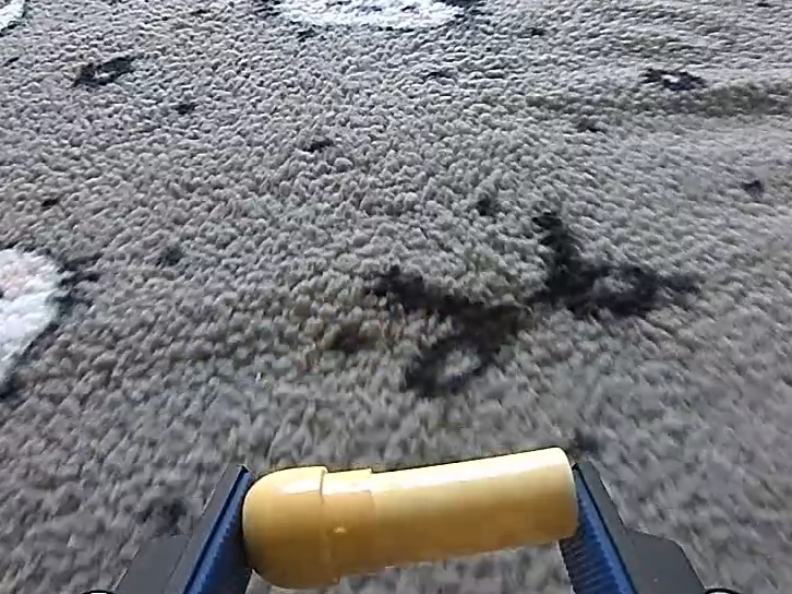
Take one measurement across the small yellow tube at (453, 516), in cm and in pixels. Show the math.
True size ≈ 5.4 cm
Endpoints: (243, 532), (576, 508)
Size in pixels = sqrt((576 - 243)^2 + (532 - 508)^2) = 334 px
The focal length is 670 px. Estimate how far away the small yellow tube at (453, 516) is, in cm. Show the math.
Distance = focal length * true size / size in pixels = 670 * 5.4 / 334 = 10.8 cm
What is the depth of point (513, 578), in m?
0.137
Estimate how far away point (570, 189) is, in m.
0.216
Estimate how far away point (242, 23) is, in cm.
29.0
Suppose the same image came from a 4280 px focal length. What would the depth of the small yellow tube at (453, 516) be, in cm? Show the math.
Distance = focal length * true size / size in pixels = 4280 * 5.4 / 334 = 69.2 cm
